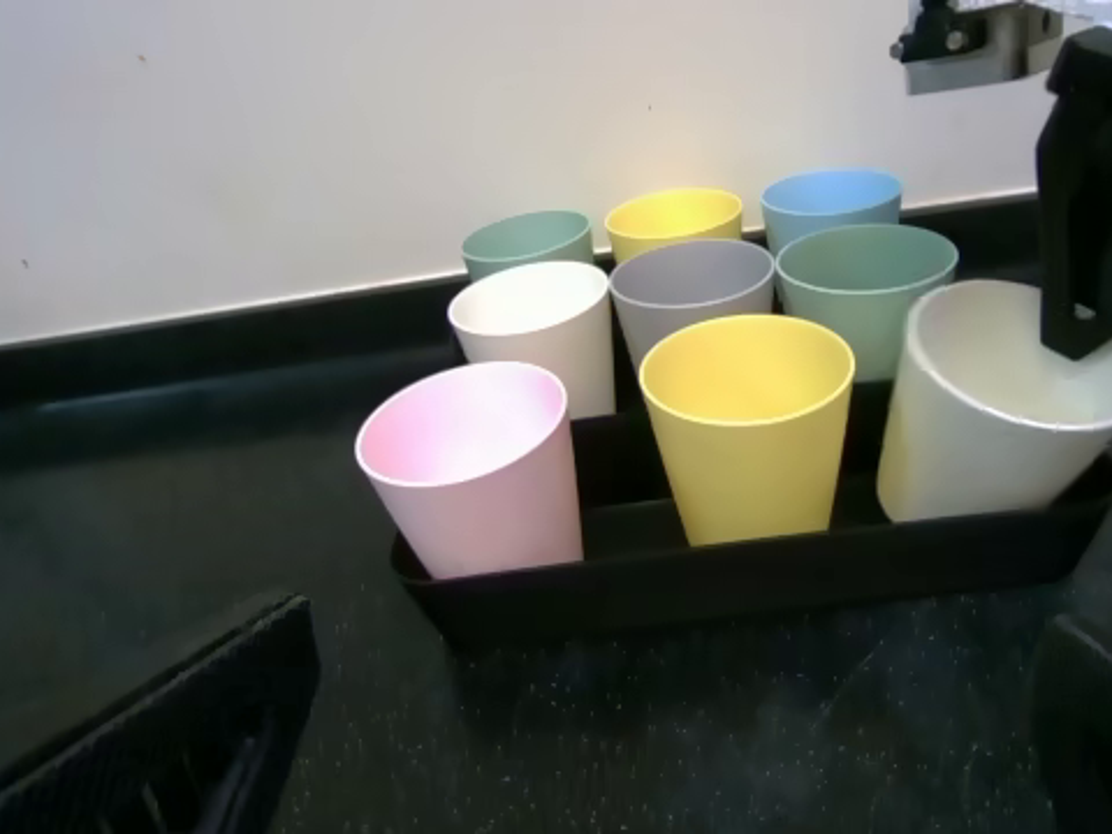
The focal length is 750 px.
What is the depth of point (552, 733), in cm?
27.2
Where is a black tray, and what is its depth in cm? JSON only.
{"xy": [744, 589], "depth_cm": 28.8}
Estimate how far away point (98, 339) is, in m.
0.555
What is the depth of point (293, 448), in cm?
47.1
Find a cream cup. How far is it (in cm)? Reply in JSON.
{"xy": [997, 429], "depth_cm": 25.1}
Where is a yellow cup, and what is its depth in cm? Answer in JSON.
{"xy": [747, 429], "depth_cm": 25.8}
